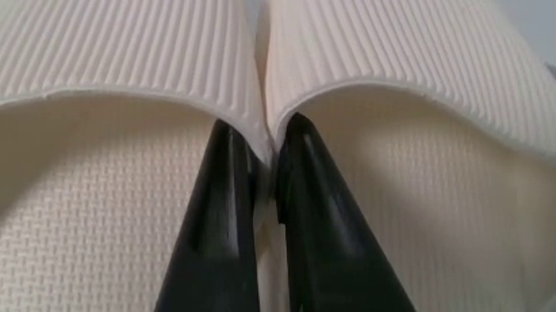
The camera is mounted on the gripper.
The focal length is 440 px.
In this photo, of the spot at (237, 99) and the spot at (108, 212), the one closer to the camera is the spot at (237, 99).
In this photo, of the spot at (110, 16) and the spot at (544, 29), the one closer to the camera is the spot at (110, 16).
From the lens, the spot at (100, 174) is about 14.0 cm away.
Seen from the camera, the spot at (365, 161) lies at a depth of 14.5 cm.
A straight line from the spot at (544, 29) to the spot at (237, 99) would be 28.1 cm long.
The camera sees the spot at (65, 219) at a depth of 13.4 cm.
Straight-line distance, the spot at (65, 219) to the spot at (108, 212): 1.4 cm.
